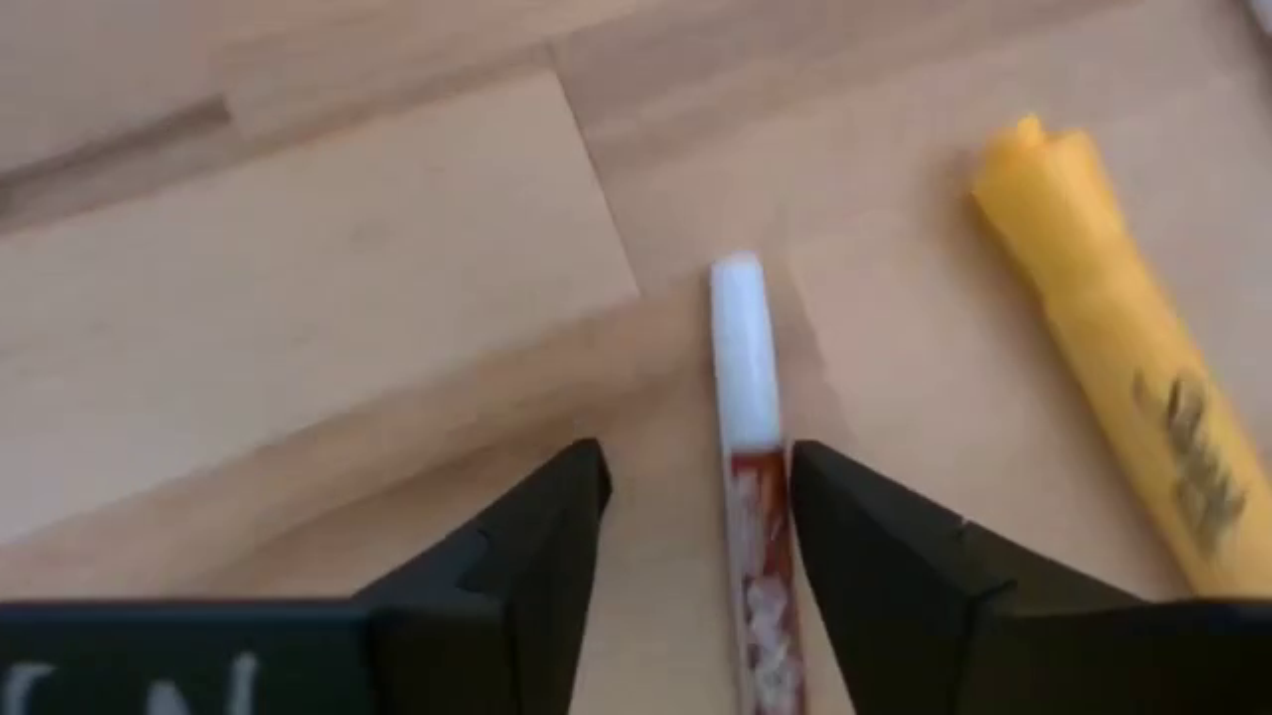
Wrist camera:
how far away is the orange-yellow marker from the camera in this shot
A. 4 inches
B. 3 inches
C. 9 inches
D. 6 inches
A.
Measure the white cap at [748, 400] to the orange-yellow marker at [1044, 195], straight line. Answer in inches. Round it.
2 inches
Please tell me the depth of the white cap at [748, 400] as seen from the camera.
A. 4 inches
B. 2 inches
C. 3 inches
A.
